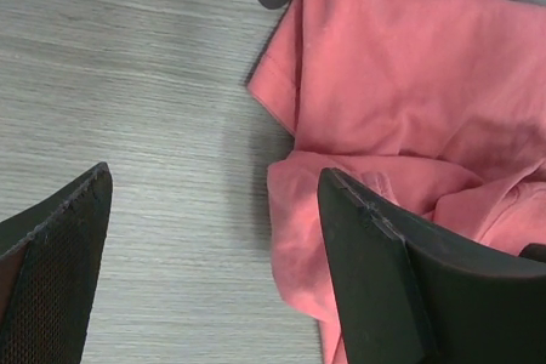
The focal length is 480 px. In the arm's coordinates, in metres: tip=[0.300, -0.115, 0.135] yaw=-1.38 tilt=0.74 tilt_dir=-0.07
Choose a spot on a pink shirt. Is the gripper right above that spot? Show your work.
Pink shirt: at (466, 103)
Where the gripper would land: (169, 115)
Gap right in the image ≈ 0.171 m
Gap up in the image ≈ 0.006 m
Image right, in the arm's axes = (cos(yaw), sin(yaw)) = (cos(-1.38), sin(-1.38)) = (0.190, -0.982)
Image up, in the arm's axes = (-sin(yaw), cos(yaw)) = (0.982, 0.190)
Move = gap right × image right + gap up × image up = 0.171 × (0.190, -0.982) + 0.006 × (0.982, 0.190) = (0.038, -0.167) m
Goal = tip + move = (0.300, -0.115) + (0.038, -0.167) = (0.338, -0.282) m
Length of the move = √(0.038² + (-0.167)²) = 0.171 m
Lined up (within 0.02 m)? 0.171 ≥ 0.02, so no
